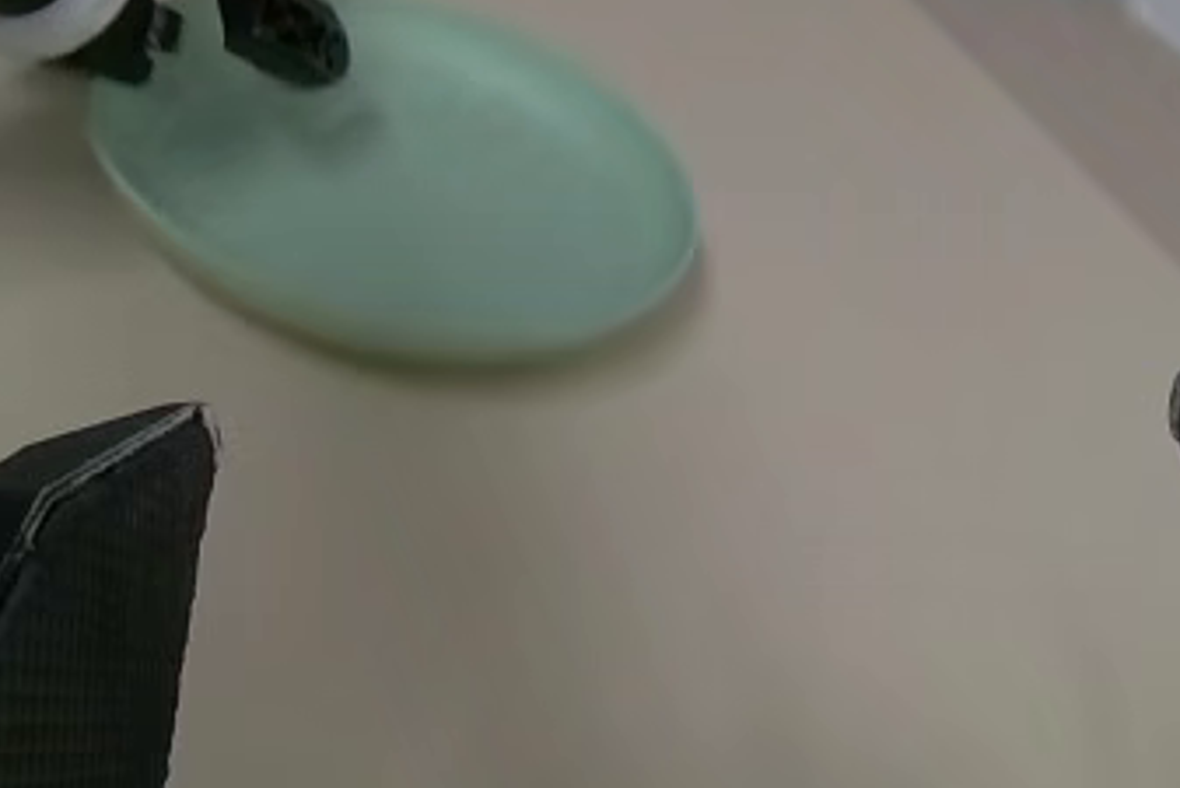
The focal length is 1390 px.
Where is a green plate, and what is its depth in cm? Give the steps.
Location: (460, 204)
Opposite edges: (116, 84), (684, 274)
Span in the image = √((684 − 116)² + (274 − 84)²) = 599 px
True span ≈ 18.8 cm
Depth = focal length × true span / span in the image = 1390 × 18.8 / 599 = 43.6 cm
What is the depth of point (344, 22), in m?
0.509
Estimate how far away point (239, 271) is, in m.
0.369
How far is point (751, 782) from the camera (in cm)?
30.8
